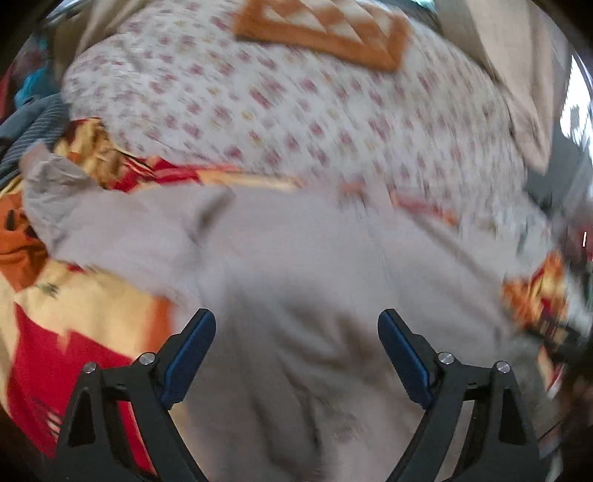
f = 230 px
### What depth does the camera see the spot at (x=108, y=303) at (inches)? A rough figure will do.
6

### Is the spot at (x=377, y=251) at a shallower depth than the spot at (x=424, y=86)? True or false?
True

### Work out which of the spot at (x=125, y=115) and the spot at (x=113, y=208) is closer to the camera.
spot at (x=113, y=208)

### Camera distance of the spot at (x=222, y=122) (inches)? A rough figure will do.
15

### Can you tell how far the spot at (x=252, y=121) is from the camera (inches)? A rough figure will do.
15

